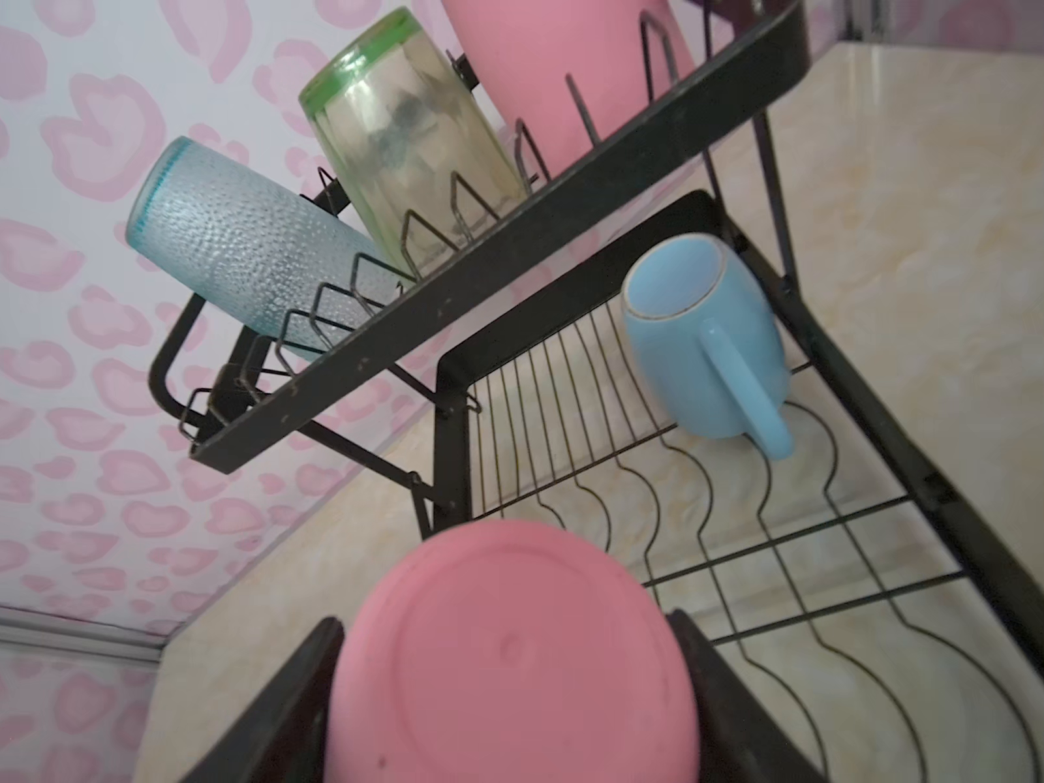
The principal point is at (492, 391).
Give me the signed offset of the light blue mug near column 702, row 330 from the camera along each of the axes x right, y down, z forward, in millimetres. (109, -31, 229)
